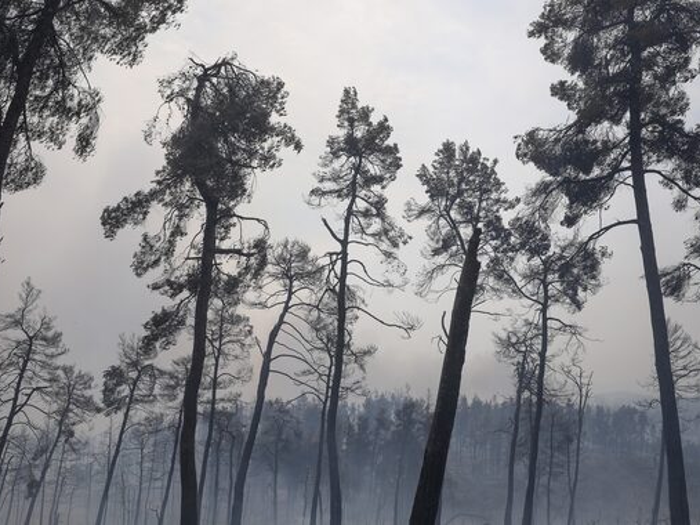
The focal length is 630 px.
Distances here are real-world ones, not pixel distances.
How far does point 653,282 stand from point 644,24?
5.66 m

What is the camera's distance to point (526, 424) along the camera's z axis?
5985cm

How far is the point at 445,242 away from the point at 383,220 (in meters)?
2.70

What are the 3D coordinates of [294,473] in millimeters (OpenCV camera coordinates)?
(-6389, 24393, 73004)

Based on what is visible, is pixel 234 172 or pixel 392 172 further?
pixel 392 172

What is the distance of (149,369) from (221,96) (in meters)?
22.3

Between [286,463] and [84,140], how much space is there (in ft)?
202

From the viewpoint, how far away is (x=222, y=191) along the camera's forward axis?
13.9 meters

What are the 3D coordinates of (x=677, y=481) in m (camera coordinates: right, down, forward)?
(6.32, 4.23, 12.03)

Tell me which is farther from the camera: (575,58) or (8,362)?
(8,362)

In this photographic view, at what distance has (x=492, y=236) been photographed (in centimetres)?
2241

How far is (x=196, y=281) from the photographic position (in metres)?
14.7

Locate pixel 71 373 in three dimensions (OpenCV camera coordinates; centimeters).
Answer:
(-1649, 658, 3753)

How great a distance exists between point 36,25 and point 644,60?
1195 centimetres

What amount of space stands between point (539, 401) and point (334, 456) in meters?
8.59

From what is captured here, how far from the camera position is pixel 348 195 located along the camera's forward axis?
68.1ft

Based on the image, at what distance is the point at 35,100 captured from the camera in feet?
35.1

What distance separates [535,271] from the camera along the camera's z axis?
68.3 ft

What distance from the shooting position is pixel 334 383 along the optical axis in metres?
19.5

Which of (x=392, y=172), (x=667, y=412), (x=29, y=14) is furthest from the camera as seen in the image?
(x=392, y=172)

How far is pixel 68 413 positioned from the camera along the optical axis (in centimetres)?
3791

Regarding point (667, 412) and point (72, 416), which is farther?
point (72, 416)

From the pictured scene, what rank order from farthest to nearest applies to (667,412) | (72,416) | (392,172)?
(72,416)
(392,172)
(667,412)
